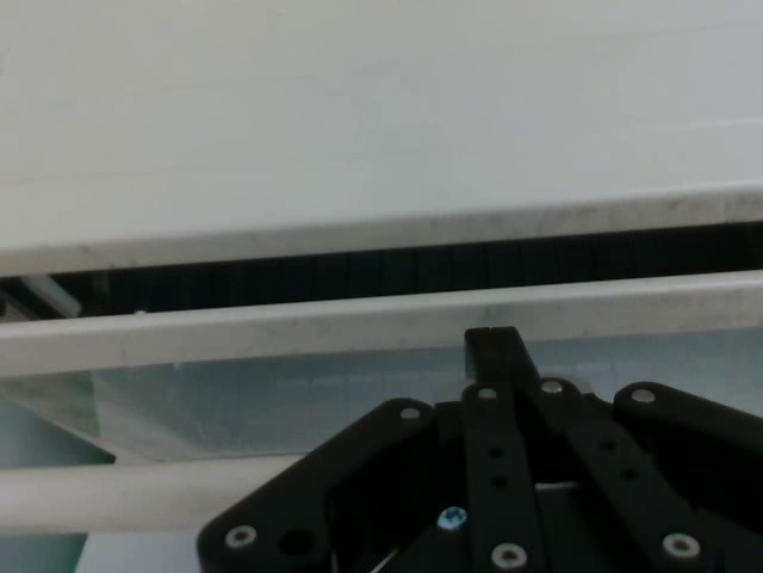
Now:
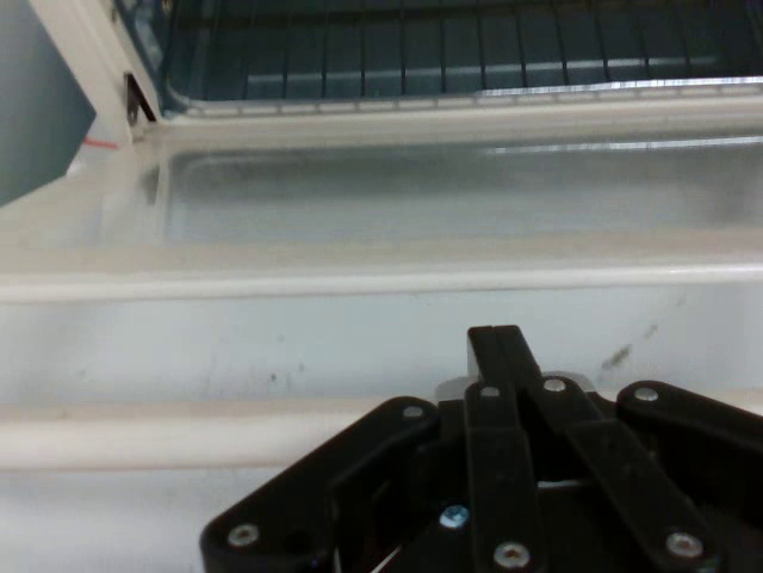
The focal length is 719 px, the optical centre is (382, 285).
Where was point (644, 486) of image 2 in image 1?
on the gripper
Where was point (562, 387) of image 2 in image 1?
on the gripper
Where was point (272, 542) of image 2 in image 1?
on the gripper
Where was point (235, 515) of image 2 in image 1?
on the gripper
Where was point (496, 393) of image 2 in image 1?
on the gripper
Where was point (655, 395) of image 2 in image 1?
on the gripper
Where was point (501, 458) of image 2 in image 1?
on the gripper
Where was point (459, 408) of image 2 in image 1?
on the gripper
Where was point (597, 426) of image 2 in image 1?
on the gripper
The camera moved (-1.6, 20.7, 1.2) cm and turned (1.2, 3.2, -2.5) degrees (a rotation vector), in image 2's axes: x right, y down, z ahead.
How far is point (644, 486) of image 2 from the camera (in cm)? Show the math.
In image 1: it moves with the camera, so can't triangulate
Depth ~ 10.6 cm
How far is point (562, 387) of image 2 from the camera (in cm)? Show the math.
In image 1: it moves with the camera, so can't triangulate
Depth ~ 14.7 cm
